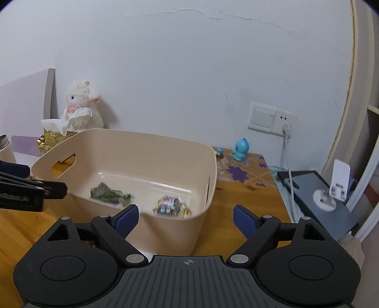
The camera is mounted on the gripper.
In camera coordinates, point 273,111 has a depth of 52 centimeters.
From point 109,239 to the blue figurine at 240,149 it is 50 centimeters.
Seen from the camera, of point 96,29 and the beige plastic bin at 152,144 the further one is point 96,29.
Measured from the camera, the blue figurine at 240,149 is 52 centimeters away.
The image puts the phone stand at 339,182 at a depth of 37 centimeters.
